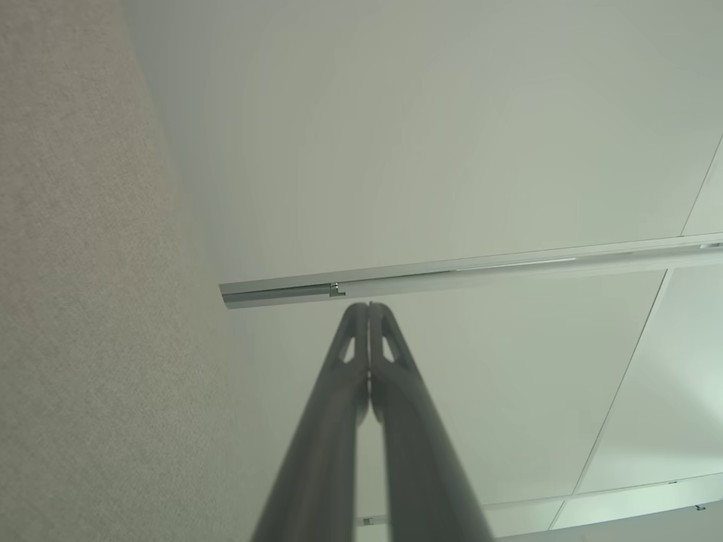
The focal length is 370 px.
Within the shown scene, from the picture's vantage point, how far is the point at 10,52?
0.588 ft

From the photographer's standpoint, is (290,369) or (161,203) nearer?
(161,203)

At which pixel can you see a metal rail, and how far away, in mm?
(523,269), 818 mm

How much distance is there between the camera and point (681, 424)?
3.798 feet

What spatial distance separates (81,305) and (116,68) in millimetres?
183

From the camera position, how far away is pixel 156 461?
0.250 metres

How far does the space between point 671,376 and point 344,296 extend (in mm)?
1026

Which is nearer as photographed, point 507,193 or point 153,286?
point 153,286

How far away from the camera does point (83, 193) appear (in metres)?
0.219

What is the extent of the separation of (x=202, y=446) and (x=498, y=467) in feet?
3.935

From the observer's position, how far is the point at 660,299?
88.5 cm

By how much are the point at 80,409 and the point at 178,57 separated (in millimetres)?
568

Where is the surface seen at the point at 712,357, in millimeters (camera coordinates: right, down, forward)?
(1041, 256, 1008)

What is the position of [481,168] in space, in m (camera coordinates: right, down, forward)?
(0.229, -0.193, 0.697)

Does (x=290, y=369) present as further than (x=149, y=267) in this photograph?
Yes

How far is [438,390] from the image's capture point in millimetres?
995

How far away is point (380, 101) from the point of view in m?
0.630

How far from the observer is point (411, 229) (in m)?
0.751
